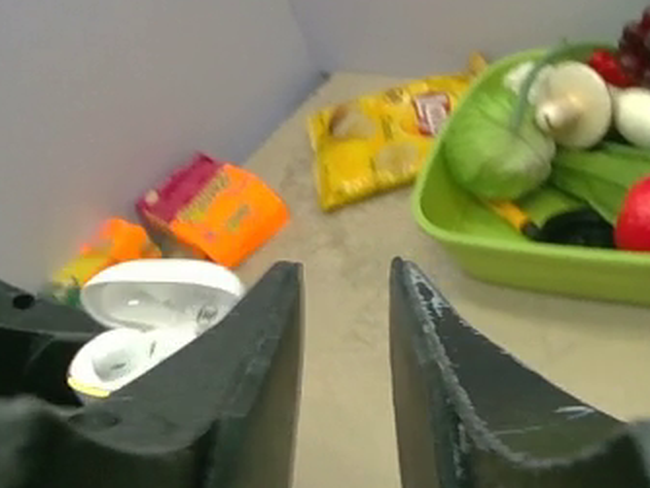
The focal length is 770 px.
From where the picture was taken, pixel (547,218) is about 64.9 centimetres away.
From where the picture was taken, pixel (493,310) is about 65.2 centimetres away.
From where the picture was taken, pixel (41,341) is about 25.4 centimetres away.
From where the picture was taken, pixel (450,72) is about 91.8 centimetres away.
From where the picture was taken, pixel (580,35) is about 76.4 centimetres away.
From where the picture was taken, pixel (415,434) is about 10.2 centimetres away.
